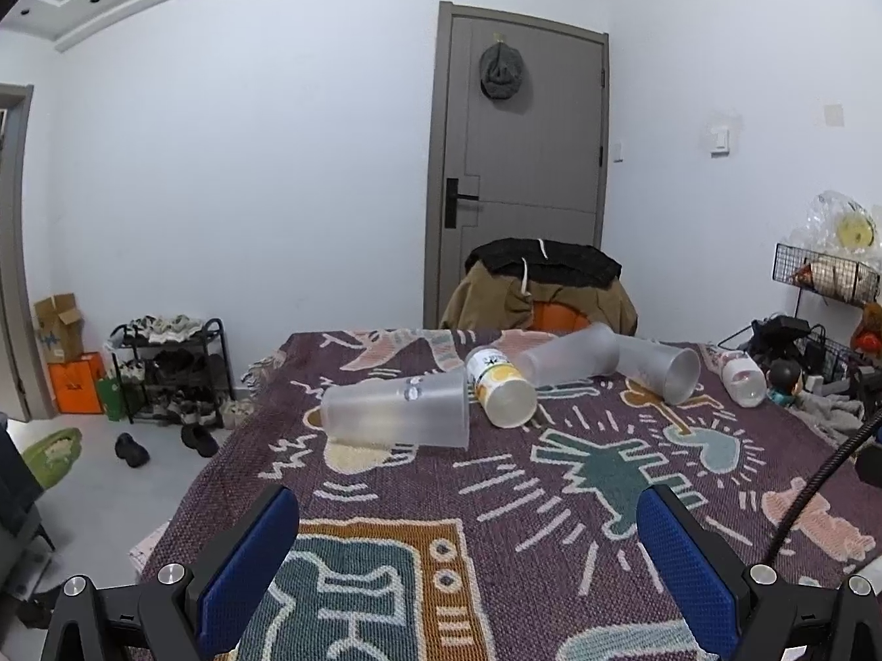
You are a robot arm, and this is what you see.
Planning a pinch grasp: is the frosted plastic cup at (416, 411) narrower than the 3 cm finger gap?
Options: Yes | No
No
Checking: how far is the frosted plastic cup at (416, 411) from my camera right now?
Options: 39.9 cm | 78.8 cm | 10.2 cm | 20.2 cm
39.9 cm
